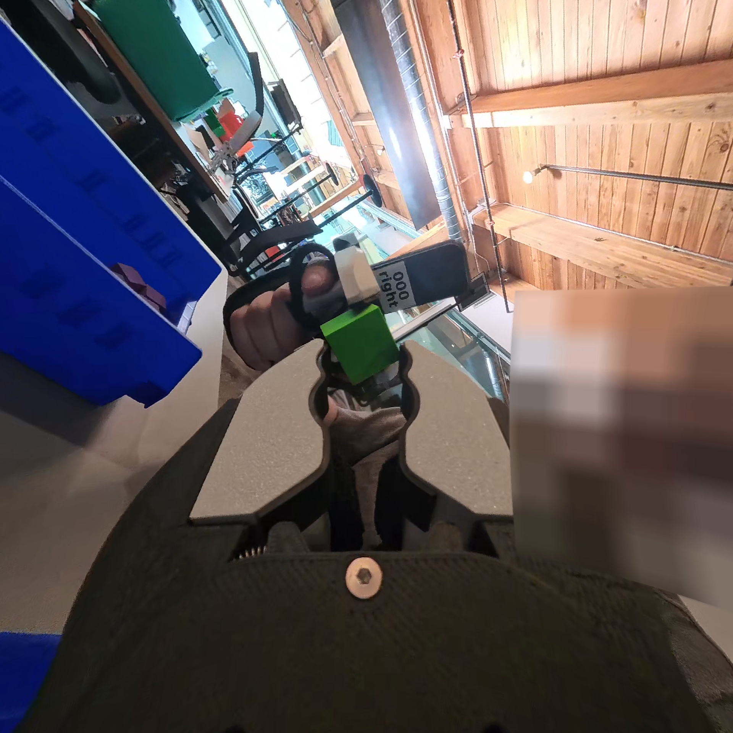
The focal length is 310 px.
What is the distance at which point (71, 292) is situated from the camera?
19.4cm

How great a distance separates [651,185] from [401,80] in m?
2.779

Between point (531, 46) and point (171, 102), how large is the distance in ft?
9.885

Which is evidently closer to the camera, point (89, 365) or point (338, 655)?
point (338, 655)

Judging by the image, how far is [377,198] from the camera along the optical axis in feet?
12.079

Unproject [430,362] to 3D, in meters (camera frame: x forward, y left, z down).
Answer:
(0.109, -0.023, -0.001)

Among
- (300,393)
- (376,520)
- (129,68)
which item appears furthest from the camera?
(129,68)

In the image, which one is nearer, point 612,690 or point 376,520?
point 612,690

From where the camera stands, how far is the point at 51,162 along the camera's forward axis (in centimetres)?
29.7

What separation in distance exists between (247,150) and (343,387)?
4419 millimetres

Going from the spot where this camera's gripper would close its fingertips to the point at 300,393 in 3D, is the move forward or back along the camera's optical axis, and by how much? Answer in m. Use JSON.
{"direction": "back", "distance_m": 0.048}

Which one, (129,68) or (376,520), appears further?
(129,68)

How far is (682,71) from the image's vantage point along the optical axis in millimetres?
1830

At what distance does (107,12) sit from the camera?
1.208 metres

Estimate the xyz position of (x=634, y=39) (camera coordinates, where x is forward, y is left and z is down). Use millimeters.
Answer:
(2021, -1762, -2148)

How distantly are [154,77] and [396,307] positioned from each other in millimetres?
1879

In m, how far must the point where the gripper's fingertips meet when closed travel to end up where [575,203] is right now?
4.050

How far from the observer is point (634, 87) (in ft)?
6.524

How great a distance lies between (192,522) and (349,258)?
4.98 inches

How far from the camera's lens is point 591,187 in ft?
9.519

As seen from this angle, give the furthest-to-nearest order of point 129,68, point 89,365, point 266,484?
point 129,68
point 89,365
point 266,484

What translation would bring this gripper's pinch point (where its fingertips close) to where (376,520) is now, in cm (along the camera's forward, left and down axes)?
(20.0, -1.2, 18.1)

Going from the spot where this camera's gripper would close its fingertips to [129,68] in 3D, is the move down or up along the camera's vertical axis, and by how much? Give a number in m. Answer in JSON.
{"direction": "up", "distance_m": 1.177}

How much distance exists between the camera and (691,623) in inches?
11.56

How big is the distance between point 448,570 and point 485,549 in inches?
0.62

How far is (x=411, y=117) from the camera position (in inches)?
145.53

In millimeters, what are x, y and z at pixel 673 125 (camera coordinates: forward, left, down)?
(2083, -2080, -1633)
